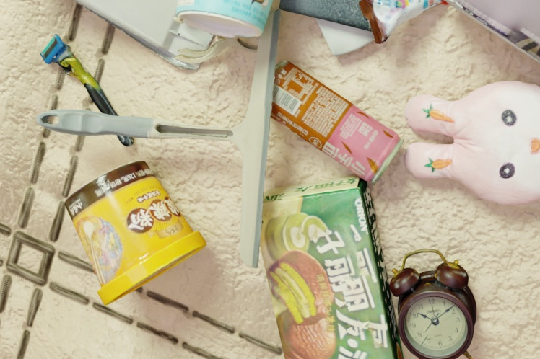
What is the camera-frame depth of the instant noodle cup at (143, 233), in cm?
69.8
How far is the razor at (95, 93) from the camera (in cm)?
72.8
